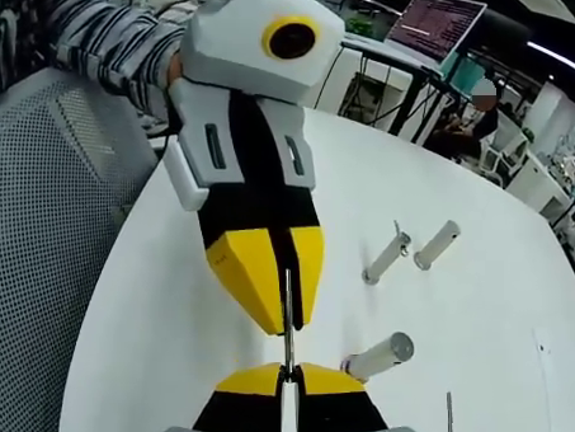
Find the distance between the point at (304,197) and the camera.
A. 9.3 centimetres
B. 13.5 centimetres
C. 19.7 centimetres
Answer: B
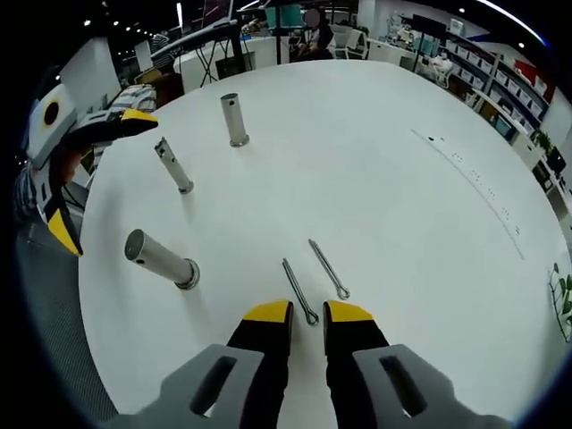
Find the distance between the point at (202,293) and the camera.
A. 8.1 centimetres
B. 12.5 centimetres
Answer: B
